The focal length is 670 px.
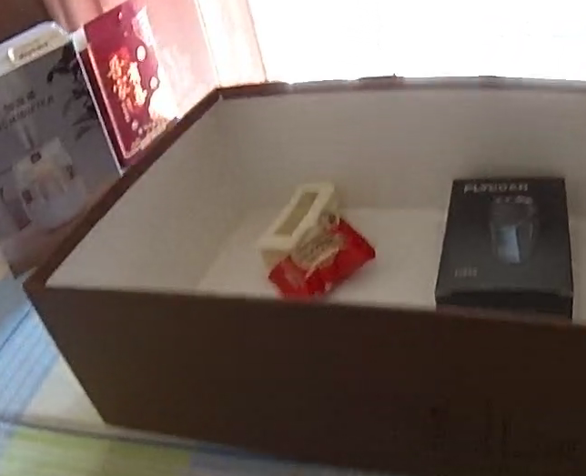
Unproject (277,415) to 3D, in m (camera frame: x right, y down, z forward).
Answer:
(-0.009, 0.089, 0.338)

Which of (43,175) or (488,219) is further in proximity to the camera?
(43,175)

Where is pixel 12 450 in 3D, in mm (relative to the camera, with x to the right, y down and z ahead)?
(-197, 134, 425)

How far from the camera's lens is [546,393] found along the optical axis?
257mm

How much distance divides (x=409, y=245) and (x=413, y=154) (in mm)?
68

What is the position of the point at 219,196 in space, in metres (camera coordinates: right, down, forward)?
(-0.058, -0.034, 0.540)

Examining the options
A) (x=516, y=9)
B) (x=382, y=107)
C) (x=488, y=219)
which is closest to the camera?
(x=488, y=219)

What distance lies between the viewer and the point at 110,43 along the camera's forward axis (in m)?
0.672

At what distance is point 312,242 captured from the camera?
1.558 ft

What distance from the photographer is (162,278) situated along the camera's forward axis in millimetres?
475

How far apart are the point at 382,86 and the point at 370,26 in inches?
52.09

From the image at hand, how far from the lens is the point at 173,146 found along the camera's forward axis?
0.480 m

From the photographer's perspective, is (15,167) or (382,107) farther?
(15,167)

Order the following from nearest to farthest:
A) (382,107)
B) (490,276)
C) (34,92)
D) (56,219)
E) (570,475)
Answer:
(570,475), (490,276), (382,107), (34,92), (56,219)

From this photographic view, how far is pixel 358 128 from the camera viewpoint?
501 mm

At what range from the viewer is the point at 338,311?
0.273 metres

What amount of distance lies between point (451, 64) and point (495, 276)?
148.0 cm

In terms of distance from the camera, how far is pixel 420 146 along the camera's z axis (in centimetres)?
49.0

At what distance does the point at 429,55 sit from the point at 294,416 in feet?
5.114

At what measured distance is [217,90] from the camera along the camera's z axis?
0.529 m

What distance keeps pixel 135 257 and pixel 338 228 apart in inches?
5.56

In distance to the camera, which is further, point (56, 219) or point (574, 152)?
point (56, 219)
